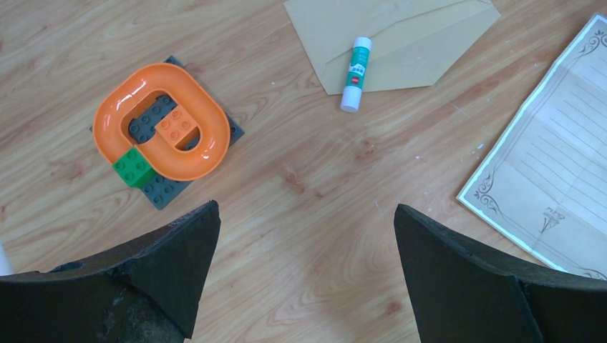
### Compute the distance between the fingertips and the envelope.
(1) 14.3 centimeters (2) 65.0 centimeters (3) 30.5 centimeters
3

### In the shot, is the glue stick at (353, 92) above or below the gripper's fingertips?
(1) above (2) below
1

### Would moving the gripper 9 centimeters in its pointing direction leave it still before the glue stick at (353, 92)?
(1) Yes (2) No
1

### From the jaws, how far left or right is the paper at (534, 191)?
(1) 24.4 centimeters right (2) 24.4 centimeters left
1

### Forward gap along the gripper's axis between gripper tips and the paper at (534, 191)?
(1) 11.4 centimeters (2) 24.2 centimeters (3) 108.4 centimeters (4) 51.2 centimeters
1

